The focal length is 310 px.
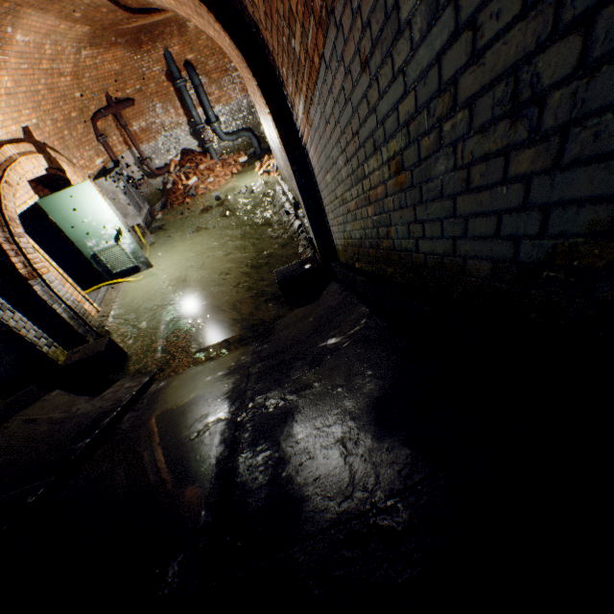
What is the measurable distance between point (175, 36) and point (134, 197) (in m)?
5.07

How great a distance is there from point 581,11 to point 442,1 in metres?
0.43

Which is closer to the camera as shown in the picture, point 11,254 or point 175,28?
point 11,254

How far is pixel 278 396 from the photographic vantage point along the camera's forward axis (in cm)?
235

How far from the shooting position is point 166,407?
337cm

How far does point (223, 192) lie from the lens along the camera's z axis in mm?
10086

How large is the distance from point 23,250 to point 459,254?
582 centimetres

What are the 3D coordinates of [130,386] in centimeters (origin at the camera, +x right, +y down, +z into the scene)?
(-244, 110, 426)

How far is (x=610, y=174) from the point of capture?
0.61 m

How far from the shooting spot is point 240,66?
5.97m

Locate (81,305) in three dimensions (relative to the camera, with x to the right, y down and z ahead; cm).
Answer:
(-384, -2, 522)

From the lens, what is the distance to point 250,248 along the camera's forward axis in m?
7.28

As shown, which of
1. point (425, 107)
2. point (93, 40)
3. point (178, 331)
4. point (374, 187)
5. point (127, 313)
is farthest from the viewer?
point (93, 40)

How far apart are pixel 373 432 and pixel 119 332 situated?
5868 millimetres

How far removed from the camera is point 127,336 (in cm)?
579

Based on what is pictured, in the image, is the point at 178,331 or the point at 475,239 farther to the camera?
the point at 178,331

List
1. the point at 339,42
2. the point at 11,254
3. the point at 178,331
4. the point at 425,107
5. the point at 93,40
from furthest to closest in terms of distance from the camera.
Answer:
the point at 93,40
the point at 178,331
the point at 11,254
the point at 339,42
the point at 425,107

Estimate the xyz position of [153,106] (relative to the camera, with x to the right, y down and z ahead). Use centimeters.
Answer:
(-506, -661, 1009)

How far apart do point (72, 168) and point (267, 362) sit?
669 cm

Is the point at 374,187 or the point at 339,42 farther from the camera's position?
the point at 374,187

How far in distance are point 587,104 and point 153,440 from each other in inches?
129

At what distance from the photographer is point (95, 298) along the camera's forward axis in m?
6.96

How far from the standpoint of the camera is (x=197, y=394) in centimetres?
338
